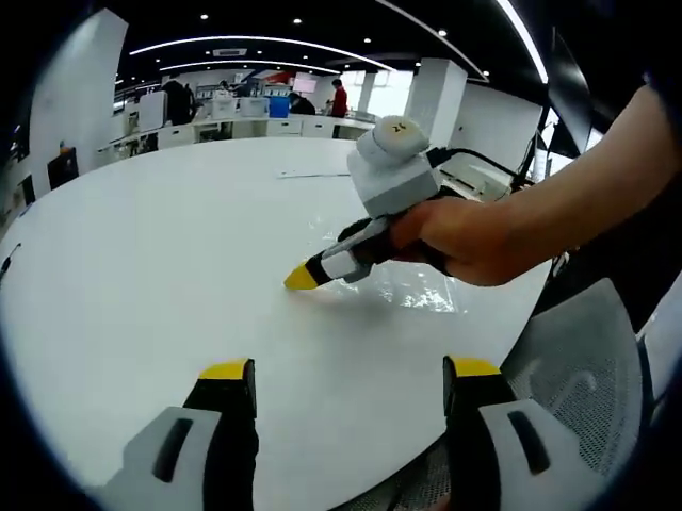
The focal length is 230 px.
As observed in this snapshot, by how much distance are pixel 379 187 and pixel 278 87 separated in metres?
6.542

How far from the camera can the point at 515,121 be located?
10.071 feet

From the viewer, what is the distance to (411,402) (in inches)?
6.64

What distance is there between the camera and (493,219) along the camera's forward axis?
132 millimetres

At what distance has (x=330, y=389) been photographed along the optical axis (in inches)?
6.72

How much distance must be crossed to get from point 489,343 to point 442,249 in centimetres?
17.9

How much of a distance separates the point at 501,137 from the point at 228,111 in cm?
493.9

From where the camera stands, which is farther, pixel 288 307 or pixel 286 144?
pixel 286 144

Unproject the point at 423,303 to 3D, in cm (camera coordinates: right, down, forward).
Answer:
(9.9, 6.1, 27.5)

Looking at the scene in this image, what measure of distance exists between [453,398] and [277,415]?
0.140 meters

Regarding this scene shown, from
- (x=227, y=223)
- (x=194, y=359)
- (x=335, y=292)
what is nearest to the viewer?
(x=194, y=359)

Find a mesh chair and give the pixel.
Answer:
[581, 362]

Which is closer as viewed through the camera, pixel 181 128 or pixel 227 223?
pixel 227 223

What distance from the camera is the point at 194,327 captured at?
181mm

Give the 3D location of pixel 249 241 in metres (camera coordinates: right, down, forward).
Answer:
(-0.141, -0.023, 0.307)

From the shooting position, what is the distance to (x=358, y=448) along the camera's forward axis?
129 mm

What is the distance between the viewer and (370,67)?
484.3 centimetres

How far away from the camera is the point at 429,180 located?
0.157m
